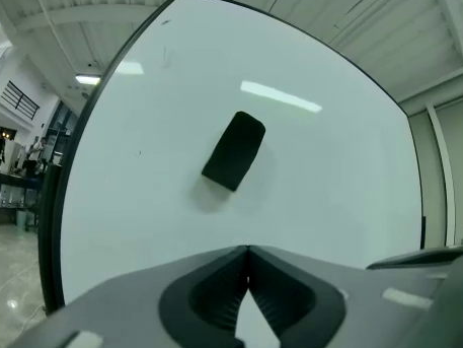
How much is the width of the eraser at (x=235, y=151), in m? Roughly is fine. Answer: About 0.05 m across.
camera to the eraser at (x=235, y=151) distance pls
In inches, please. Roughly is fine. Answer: That's 8 in.
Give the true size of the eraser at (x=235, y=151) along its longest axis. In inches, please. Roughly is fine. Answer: About 4 in, I think.
